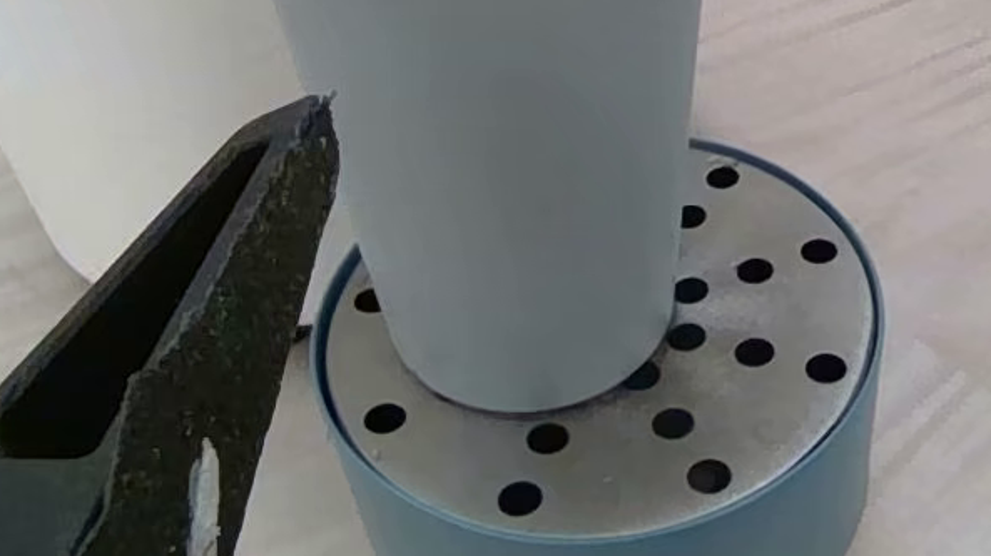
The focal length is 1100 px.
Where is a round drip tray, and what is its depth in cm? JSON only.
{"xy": [610, 535], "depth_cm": 19.1}
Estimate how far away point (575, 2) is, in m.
0.15
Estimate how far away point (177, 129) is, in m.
0.24
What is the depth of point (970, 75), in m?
0.38
